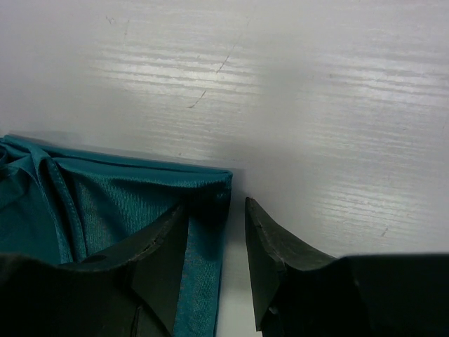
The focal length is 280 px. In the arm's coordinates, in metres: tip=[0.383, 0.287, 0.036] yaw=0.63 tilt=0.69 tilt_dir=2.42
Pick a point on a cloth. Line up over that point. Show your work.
Cloth: at (71, 203)
Spot straight below the gripper: (217, 204)
Offset right in the picture ≈ -0.087 m
Offset up in the picture ≈ -0.002 m
Picture right, in the arm's axes = (cos(yaw), sin(yaw)) = (cos(0.63), sin(0.63)) = (0.808, 0.589)
Picture up, in the arm's axes = (-sin(yaw), cos(yaw)) = (-0.589, 0.808)
Move = offset right × picture right + offset up × picture up = -0.087 × (0.808, 0.589) + (-0.002) × (-0.589, 0.808) = (-0.069, -0.053) m
Target = tip + move = (0.383, 0.287) + (-0.069, -0.053) = (0.314, 0.234) m
Length of the move = √((-0.069)² + (-0.053)²) = 0.087 m
Lined up before moving (within 0.02 m)? 0.087 ≥ 0.02, so no
